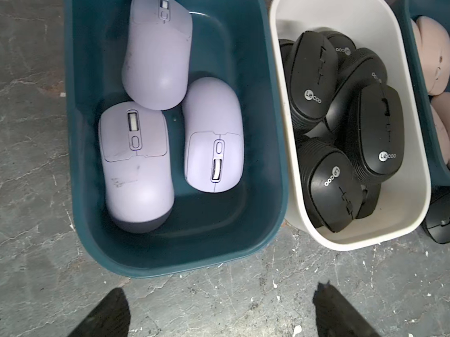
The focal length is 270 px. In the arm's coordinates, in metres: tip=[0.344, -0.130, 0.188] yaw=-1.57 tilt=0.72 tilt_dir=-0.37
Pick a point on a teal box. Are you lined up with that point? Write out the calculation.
Teal box: pixel (172, 256)
Spot straight below the gripper: (173, 251)
Offset right in the picture ≈ -0.002 m
Offset up in the picture ≈ -0.004 m
Picture right, in the arm's axes = (cos(yaw), sin(yaw)) = (cos(-1.57), sin(-1.57)) = (0.001, -1.000)
Picture up, in the arm's axes = (-sin(yaw), cos(yaw)) = (1.000, 0.001)
Move = offset right * picture right + offset up * picture up = -0.002 * (0.001, -1.000) + (-0.004) * (1.000, 0.001) = (-0.004, 0.002) m
Goal = tip + move = (0.344, -0.130) + (-0.004, 0.002) = (0.340, -0.128) m
Length of the move = sqrt((-0.004)^2 + 0.002^2) = 0.004 m
Lined up (within 0.02 m)? 0.004 < 0.02, so yes
